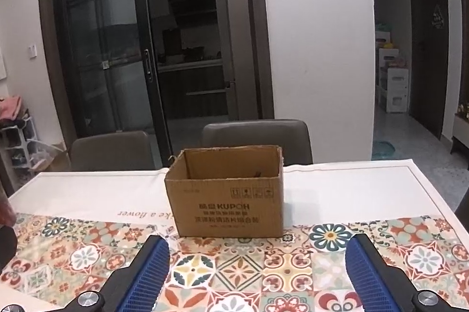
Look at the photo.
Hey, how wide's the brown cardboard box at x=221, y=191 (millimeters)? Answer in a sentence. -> The brown cardboard box at x=221, y=191 has a width of 231 millimeters.
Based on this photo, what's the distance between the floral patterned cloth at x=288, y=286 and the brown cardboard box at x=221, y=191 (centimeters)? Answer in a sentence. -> The distance of the floral patterned cloth at x=288, y=286 from the brown cardboard box at x=221, y=191 is about 21.7 centimeters.
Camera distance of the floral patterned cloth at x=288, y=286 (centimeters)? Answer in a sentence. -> From the lens, the floral patterned cloth at x=288, y=286 is about 48.5 centimeters away.
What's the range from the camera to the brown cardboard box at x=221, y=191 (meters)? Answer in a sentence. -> From where the picture was taken, the brown cardboard box at x=221, y=191 is about 0.562 meters away.
